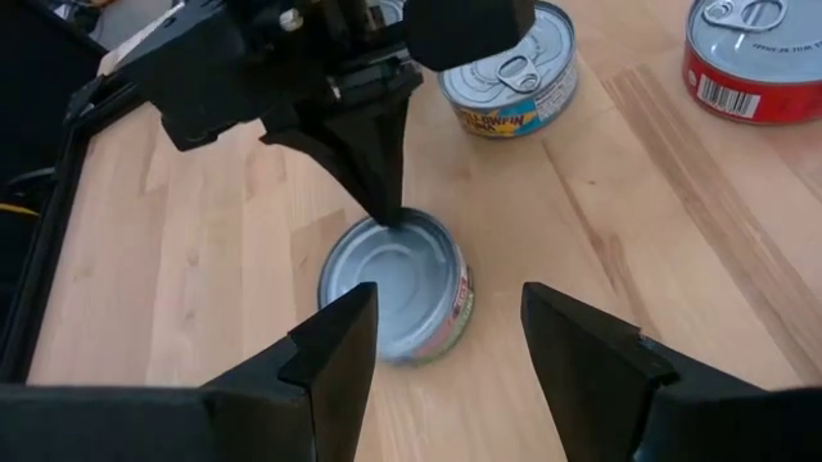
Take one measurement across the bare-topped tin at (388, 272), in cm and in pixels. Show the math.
Physical size ≈ 8.8 cm
Endpoints: (344, 234), (460, 335)
Size in the image = √((460 − 344)² + (335 − 234)²) = 154 px
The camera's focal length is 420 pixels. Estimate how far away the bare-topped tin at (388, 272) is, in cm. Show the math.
Distance = focal length × physical size ÷ size in the image = 420 × 8.8 ÷ 154 = 24.0 cm
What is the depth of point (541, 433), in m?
0.192
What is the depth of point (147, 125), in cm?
47.9
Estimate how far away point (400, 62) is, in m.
0.186
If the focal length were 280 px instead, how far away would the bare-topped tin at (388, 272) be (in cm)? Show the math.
Distance = focal length × physical size ÷ size in the image = 280 × 8.8 ÷ 154 = 16.0 cm
